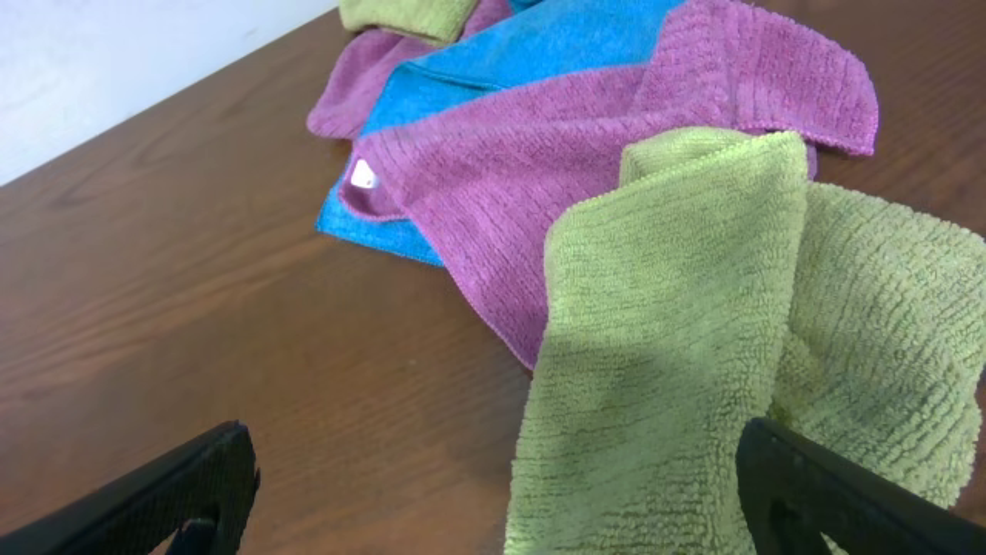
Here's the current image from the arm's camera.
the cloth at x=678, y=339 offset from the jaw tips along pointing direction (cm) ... 7.7
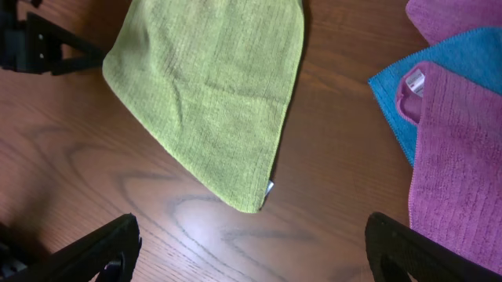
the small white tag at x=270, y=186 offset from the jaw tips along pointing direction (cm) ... 20.0
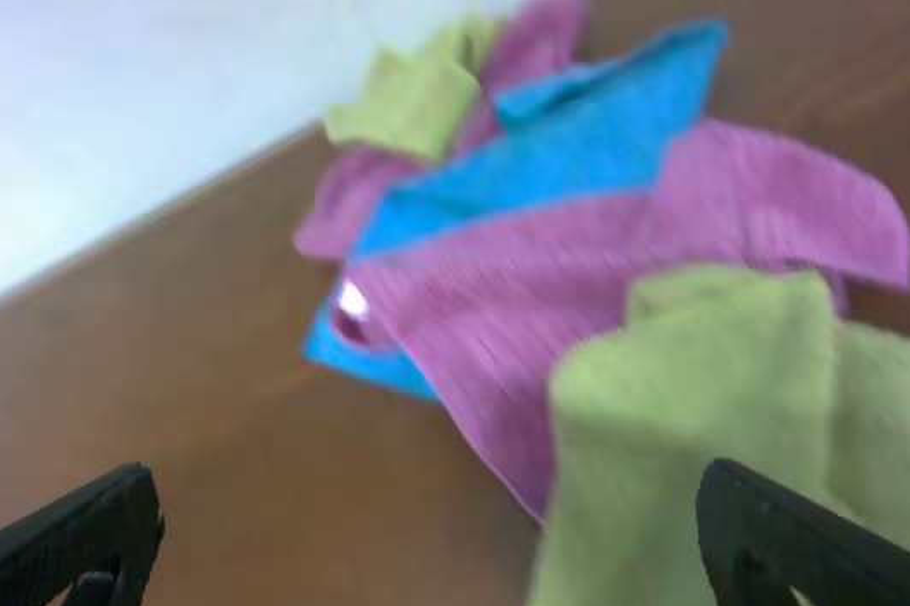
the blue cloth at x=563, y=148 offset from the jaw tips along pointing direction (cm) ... 26.6
